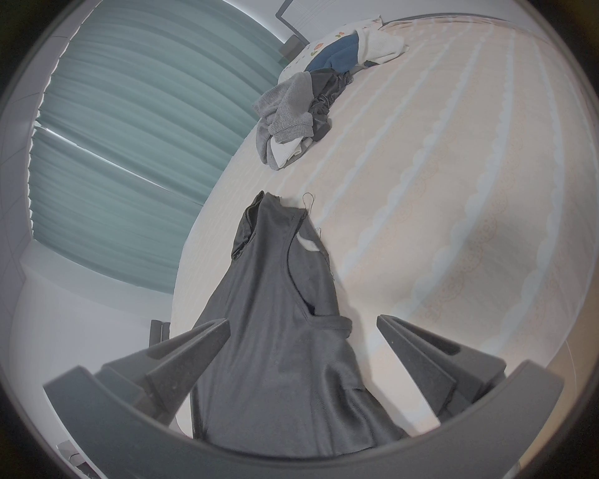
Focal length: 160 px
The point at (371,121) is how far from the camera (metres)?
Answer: 0.212 metres
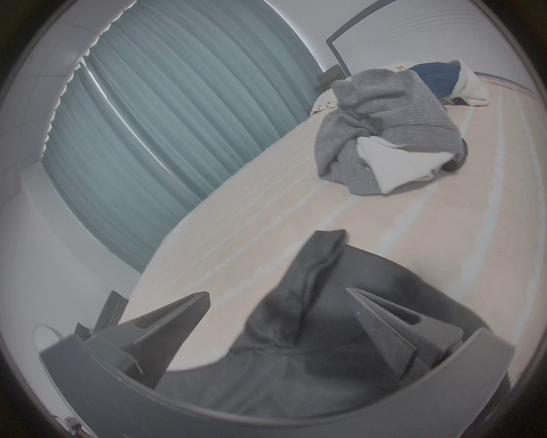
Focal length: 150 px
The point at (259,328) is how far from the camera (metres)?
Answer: 0.111 metres
